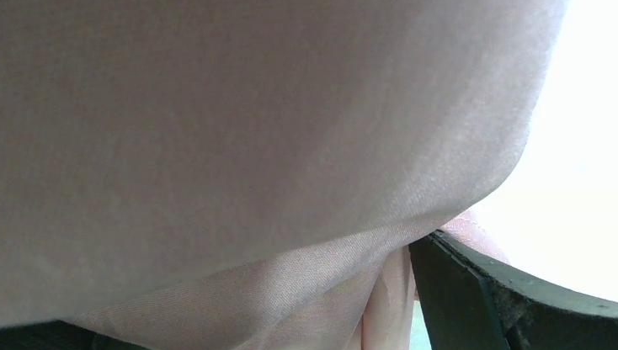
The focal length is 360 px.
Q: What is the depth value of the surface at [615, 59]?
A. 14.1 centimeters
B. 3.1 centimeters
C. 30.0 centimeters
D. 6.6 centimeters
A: C. 30.0 centimeters
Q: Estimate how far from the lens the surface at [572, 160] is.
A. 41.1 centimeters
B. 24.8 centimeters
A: B. 24.8 centimeters
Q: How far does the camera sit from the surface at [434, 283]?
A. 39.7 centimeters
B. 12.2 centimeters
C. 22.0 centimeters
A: B. 12.2 centimeters
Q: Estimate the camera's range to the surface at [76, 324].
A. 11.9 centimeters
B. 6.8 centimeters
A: B. 6.8 centimeters
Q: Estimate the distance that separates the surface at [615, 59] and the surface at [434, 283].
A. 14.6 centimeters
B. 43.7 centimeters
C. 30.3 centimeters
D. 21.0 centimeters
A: C. 30.3 centimeters
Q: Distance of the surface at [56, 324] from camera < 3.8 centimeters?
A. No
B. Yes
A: A. No
